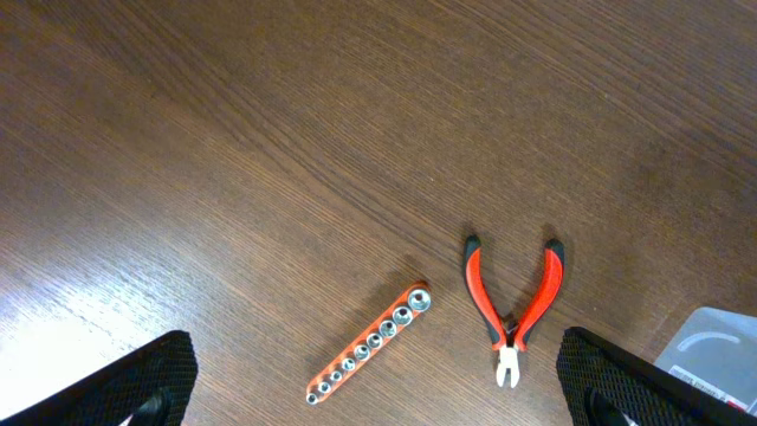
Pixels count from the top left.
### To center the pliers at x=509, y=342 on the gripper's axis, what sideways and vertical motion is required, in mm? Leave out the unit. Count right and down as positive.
[94, 132]

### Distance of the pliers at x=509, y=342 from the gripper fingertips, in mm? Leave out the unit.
212

